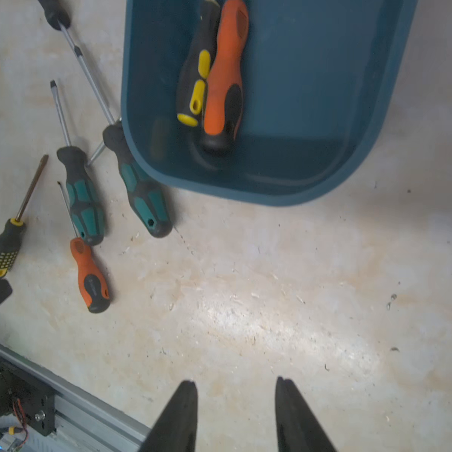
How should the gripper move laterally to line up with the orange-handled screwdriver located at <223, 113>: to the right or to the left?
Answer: left
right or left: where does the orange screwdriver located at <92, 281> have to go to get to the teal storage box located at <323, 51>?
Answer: right
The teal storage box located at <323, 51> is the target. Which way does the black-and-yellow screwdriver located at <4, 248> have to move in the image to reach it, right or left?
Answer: right
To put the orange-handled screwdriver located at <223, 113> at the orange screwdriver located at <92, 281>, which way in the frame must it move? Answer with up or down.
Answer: down
